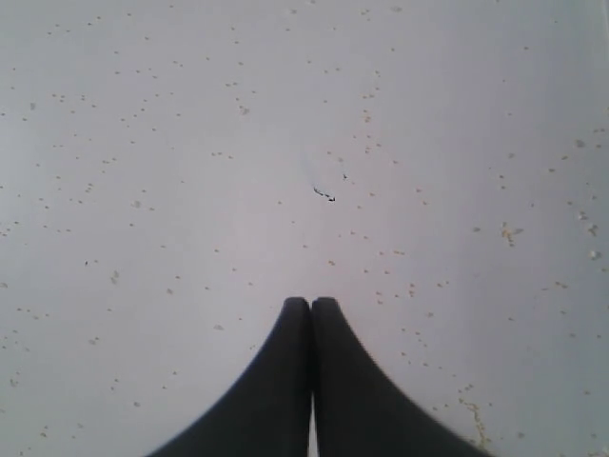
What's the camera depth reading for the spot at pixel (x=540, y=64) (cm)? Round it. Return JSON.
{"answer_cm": 26}

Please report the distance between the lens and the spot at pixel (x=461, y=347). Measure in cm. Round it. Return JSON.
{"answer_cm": 26}

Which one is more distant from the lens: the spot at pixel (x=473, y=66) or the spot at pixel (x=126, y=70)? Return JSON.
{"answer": "spot at pixel (x=126, y=70)"}

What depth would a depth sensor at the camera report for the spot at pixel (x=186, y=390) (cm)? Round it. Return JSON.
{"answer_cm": 29}

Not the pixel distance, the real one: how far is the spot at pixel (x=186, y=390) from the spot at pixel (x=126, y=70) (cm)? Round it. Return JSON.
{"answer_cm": 21}

